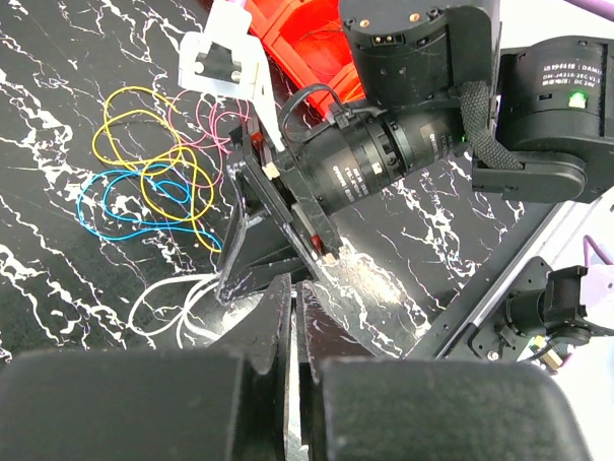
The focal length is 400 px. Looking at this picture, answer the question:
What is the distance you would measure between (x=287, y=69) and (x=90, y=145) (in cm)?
27.5

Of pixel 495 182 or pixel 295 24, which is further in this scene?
pixel 295 24

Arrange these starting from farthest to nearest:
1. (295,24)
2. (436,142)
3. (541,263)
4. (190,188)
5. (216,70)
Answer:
(541,263) > (295,24) > (190,188) > (436,142) > (216,70)

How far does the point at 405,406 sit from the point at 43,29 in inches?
25.05

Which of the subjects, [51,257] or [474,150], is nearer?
[474,150]

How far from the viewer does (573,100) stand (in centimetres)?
19.5

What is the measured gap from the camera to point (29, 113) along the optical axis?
1.534 ft

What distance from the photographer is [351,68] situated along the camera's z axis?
1.708ft

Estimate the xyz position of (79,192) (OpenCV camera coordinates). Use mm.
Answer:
(-268, -45, 460)

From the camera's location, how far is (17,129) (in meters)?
0.459

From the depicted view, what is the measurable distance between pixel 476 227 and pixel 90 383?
645mm

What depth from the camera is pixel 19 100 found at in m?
0.468

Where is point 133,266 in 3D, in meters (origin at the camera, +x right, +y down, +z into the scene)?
(-0.202, 0.042, 0.456)

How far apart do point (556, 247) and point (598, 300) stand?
0.236 m

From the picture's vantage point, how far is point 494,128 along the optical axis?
0.725 feet

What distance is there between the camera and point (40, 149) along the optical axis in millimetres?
460

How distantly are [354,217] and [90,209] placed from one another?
33.5 cm

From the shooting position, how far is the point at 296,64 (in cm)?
54.5

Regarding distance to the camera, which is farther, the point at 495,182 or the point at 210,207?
the point at 210,207

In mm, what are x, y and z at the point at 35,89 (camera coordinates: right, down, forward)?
(-333, -172, 476)

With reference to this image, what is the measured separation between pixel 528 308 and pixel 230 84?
0.514 metres

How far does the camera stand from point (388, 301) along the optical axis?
53.8 cm

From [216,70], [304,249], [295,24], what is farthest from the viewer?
[295,24]
